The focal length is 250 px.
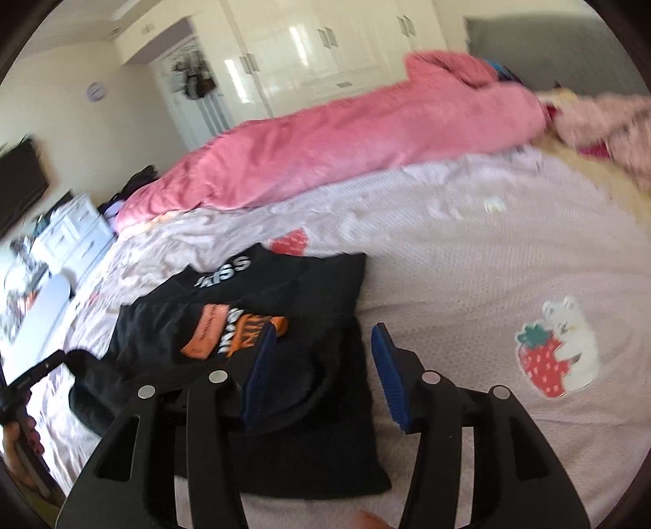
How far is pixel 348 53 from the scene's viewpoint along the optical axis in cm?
171.6

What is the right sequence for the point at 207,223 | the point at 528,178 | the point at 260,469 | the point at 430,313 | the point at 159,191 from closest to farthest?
the point at 260,469, the point at 430,313, the point at 528,178, the point at 207,223, the point at 159,191

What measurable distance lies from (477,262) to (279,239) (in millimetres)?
249

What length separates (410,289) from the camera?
0.223 m

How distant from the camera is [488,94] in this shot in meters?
0.367

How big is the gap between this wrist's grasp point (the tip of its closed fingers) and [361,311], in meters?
0.101

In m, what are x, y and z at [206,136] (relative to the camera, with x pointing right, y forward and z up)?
(-1.573, 2.767, 1.766)

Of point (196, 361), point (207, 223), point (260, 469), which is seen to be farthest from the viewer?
point (207, 223)

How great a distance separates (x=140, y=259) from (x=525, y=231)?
2.346ft

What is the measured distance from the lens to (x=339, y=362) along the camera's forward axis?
7.02 inches

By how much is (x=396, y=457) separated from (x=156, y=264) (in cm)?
51.7

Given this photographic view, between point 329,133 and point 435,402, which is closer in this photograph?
point 435,402

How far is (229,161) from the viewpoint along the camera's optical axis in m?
0.493

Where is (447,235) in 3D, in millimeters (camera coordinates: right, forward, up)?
(139, 254, 36)

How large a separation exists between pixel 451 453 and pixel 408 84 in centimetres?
118.8

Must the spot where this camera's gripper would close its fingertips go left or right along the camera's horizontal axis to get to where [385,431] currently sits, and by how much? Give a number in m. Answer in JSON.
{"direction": "right", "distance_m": 0.041}

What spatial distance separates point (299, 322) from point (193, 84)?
11.215 feet

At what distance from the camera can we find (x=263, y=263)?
1.003ft

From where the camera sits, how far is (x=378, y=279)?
24.4 cm

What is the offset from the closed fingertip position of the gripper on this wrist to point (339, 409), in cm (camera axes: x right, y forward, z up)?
(1.0, 2.4, -6.1)

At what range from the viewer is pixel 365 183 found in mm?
379

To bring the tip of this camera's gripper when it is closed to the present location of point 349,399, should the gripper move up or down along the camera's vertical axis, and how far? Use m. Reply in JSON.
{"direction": "down", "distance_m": 0.056}

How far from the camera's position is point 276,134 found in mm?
436

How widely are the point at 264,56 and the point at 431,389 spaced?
2.716 metres

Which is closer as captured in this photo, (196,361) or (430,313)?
(430,313)

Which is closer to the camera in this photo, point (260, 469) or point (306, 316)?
point (260, 469)

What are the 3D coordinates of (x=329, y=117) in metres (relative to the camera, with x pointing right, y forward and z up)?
(0.012, 0.396, 0.272)
